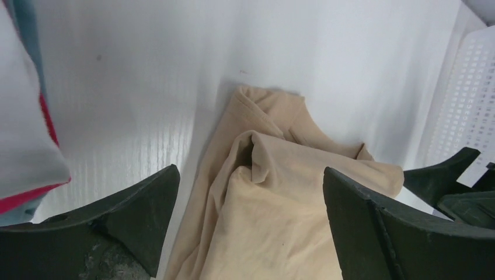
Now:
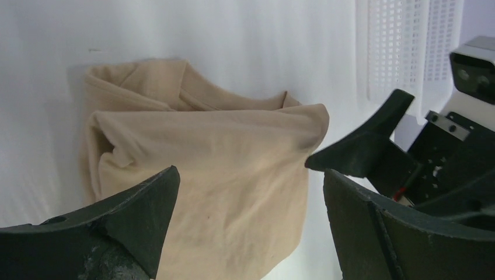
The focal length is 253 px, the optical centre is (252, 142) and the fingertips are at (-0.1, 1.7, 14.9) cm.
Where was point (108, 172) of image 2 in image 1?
[233, 183]
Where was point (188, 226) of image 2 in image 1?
[268, 248]
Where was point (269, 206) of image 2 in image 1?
[324, 250]
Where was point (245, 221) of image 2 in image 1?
[303, 256]
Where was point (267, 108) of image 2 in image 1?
[349, 155]
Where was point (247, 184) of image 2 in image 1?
[318, 223]
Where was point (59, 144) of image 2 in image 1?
[193, 146]
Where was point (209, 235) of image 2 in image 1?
[278, 261]
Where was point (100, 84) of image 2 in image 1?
[248, 104]
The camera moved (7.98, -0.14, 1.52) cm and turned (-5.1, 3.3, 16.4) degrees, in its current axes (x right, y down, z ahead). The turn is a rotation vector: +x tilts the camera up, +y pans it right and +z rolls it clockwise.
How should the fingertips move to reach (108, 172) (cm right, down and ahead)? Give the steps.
In image 1: (233, 183)
Lens distortion: small
With the camera's turn undone = (233, 183) rotated by (5.1, -3.3, -16.4) degrees = (228, 166)
Disparity in x = 228 − 108 = 120 px
Pixels from centre = 228 − 252 = -24 px
Depth = (focal length × move right − pixels from centre × move ahead) ÷ disparity = (253 × 7.98 − (-24) × 1.52) ÷ 120 = (2018.94 − (-36.48)) ÷ 120 = 2055.42 ÷ 120 = 17.1 cm
Right of the camera = (x − centre x) × depth ÷ focal length = (108 − 252) × 17.1 ÷ 253 = -9.7 cm
Down from the camera = (y − centre y) × depth ÷ focal length = (172 − 142) × 17.1 ÷ 253 = 2.0 cm
From the fingertips = (right, down, depth) − fingertips = (-9.7, 2.0, 17.1) − (-0.1, 1.7, 14.9) = (-9.6, 0.3, 2.2) cm
Between the fingers? no
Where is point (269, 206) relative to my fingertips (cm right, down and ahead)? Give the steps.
In image 1: (324, 250)
Lens distortion: small
With the camera's turn undone = (324, 250) rotated by (5.1, -3.3, -16.4) degrees = (330, 202)
Disparity in x = 330 − 269 = 61 px
Pixels from centre = 330 − 252 = 78 px
Depth = (focal length × move right − pixels from centre × move ahead) ÷ disparity = (253 × 7.98 − 78 × 1.52) ÷ 61 = (2018.94 − 118.56) ÷ 61 = 1900.38 ÷ 61 = 31.2 cm
Right of the camera = (x − centre x) × depth ÷ focal length = (269 − 252) × 31.2 ÷ 253 = 2.1 cm
Down from the camera = (y − centre y) × depth ÷ focal length = (206 − 142) × 31.2 ÷ 253 = 7.9 cm
From the fingertips = (right, down, depth) − fingertips = (2.1, 7.9, 31.2) − (-0.1, 1.7, 14.9) = (2.2, 6.2, 16.3) cm
Between the fingers? no
